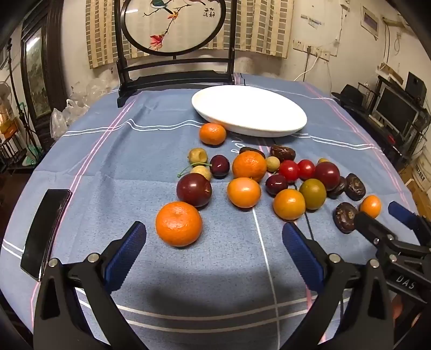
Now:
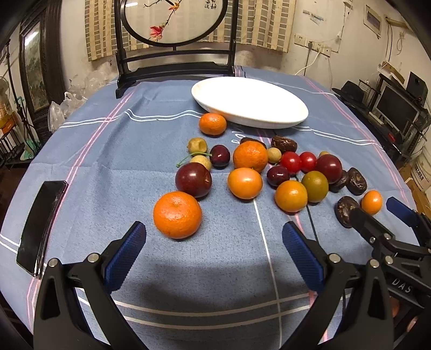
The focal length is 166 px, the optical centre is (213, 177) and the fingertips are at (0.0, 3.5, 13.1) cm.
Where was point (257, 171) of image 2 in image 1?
[255, 181]
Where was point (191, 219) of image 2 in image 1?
[192, 228]
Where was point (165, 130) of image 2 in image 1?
[166, 140]
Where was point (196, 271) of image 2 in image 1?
[197, 277]
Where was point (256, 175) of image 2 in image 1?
[254, 185]
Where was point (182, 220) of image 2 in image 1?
[183, 229]
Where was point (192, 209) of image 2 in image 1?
[193, 218]
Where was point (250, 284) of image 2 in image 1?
[249, 289]
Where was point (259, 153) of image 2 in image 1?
[258, 163]
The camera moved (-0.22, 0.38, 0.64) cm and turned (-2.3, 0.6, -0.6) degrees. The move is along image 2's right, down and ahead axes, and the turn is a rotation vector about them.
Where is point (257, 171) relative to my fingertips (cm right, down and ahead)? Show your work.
In image 1: (255, 181)
Lens distortion: small
Corrected for the turn = (255, 181) rotated by (2.3, -0.6, 0.6) degrees = (253, 175)
Parallax in x = 253 - 257 = -4 px, too small to triangulate
Depth ≈ 19.4 cm
Right of the camera ≈ 5.3 cm
Down from the camera ≈ -0.7 cm
From the fingertips = (right, down, depth) - fingertips = (5.3, -0.7, 19.4) - (0.0, 3.5, 13.1) = (5.3, -4.2, 6.3) cm
Would closing now pinch that exact spot? no
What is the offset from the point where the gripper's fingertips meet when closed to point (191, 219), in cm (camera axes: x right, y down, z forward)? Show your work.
In image 1: (192, 228)
Lens distortion: small
Corrected for the turn = (192, 228) rotated by (2.3, -0.6, 0.6) degrees = (190, 221)
Parallax in y = 221 - 219 = 2 px, too small to triangulate
Depth ≈ 13.5 cm
Right of the camera = (x - centre x) × depth / focal length = (191 - 213) × 13.5 / 166 = -1.8 cm
Down from the camera = (y - centre y) × depth / focal length = (219 - 177) × 13.5 / 166 = 3.4 cm
From the fingertips = (right, down, depth) - fingertips = (-1.8, 3.4, 13.5) - (0.0, 3.5, 13.1) = (-1.8, -0.1, 0.4) cm
Would closing now pinch that exact spot? yes
